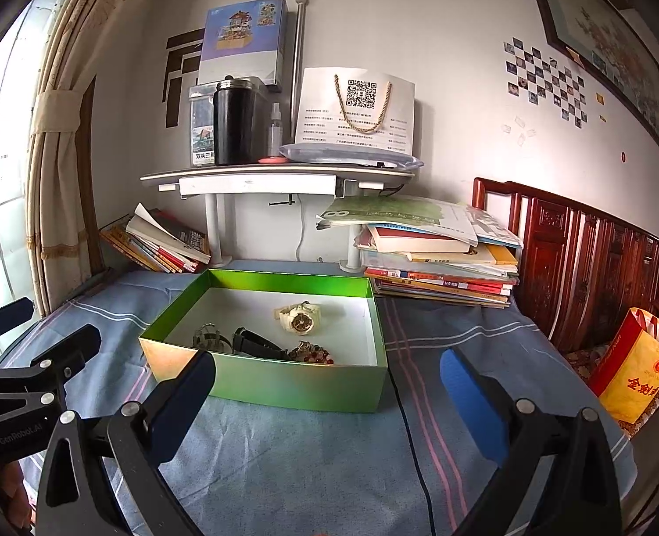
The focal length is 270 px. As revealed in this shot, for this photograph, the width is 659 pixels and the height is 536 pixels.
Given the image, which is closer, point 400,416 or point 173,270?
point 400,416

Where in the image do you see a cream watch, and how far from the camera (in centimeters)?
(299, 318), 39.1 centimeters

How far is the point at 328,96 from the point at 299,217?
312 millimetres

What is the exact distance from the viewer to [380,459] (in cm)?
21.0

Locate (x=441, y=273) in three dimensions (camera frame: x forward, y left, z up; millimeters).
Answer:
(449, -198, -9)

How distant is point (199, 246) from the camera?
23.72 inches

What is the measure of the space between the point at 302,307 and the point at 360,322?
0.103m

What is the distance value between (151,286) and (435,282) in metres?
0.597

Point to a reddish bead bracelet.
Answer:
(312, 353)

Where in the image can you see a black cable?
(411, 445)

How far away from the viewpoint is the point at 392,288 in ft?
1.607

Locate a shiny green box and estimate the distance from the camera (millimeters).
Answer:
[271,383], 251 millimeters

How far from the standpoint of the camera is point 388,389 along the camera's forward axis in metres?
0.299

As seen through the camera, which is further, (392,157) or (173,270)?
(173,270)

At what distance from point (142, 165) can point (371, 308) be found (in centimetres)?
73.7

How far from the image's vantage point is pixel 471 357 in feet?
1.124

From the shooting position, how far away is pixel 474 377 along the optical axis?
8.0cm

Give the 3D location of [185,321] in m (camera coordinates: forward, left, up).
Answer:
(0.352, 0.212, -0.078)

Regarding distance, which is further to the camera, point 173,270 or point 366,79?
point 173,270

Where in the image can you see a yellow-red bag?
(636, 374)

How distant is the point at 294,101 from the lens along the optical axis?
552 millimetres

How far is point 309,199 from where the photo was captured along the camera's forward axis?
0.659m

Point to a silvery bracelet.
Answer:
(206, 334)
